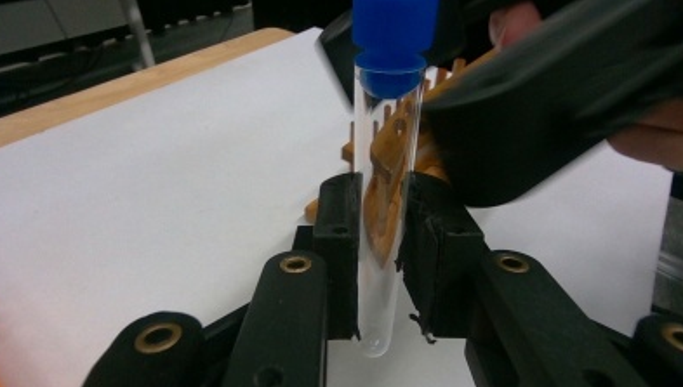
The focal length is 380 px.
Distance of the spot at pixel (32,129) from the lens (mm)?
401 millimetres

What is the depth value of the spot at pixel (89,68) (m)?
1.828 metres

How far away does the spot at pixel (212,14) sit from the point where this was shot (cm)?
237.6 centimetres

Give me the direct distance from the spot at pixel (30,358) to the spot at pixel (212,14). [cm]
256.8 centimetres

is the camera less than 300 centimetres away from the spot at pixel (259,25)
yes

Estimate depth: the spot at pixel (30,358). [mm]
208 millimetres

